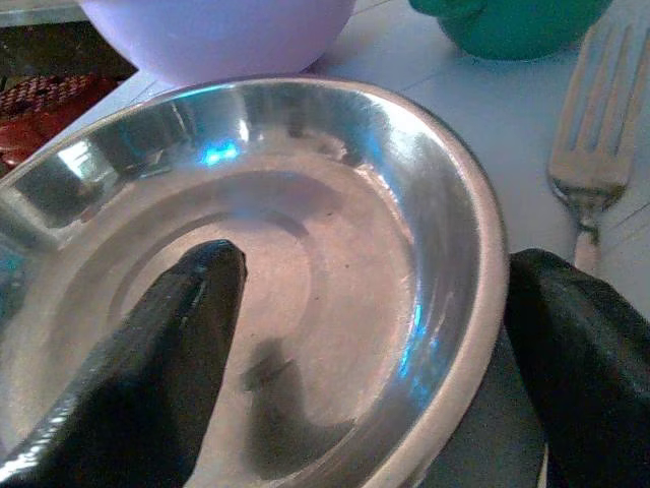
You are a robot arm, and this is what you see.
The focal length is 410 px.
viewer distance to the spot at pixel (567, 214): 5 in
the purple bowl at pixel (214, 31) depth: 6 in
the spot at pixel (452, 166) or the spot at pixel (562, 408) in front: the spot at pixel (562, 408)
